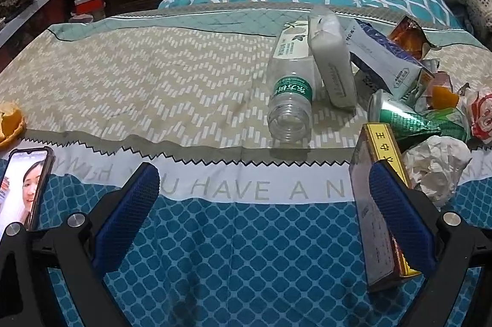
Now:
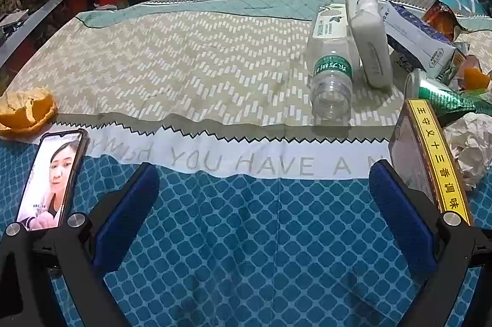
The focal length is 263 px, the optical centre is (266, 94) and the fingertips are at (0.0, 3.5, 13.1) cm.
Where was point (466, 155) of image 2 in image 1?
[429, 180]
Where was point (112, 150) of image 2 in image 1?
[75, 169]
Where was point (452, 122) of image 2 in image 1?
[416, 145]
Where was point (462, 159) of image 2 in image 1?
[425, 183]
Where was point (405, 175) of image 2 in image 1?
[364, 199]
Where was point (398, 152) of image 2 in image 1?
[358, 176]
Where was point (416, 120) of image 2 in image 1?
[374, 146]
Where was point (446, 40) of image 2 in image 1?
[412, 59]
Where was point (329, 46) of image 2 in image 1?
[290, 67]
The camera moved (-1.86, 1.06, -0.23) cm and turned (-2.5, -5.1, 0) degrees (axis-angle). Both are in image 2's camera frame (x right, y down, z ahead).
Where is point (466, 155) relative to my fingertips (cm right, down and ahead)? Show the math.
Match in image 1: (429, 180)
Lens distortion: too large to triangulate
Depth ≈ 16.1 cm
Right of the camera ≈ 16.0 cm
Down from the camera ≈ 4.9 cm
Offset = (right, down, depth) - fingertips = (16.0, 4.9, 16.1) - (0.0, 3.5, 13.1) = (16.0, 1.4, 3.0) cm
Between the fingers? no
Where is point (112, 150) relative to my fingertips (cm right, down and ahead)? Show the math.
Match in image 1: (75, 169)
Lens distortion: too large to triangulate
Depth ≈ 23.3 cm
Right of the camera ≈ -15.7 cm
Down from the camera ≈ 5.7 cm
Offset = (right, down, depth) - fingertips = (-15.7, 5.7, 23.3) - (0.0, 3.5, 13.1) = (-15.7, 2.2, 10.2) cm
Between the fingers? no
